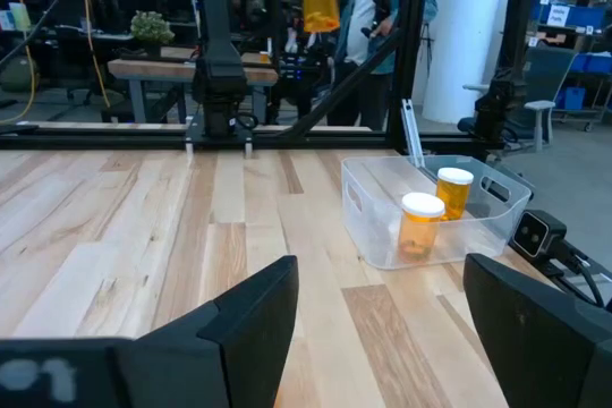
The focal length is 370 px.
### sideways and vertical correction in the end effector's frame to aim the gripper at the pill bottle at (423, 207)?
right 0.064m, down 0.076m

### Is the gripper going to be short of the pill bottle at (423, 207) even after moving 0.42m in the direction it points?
no

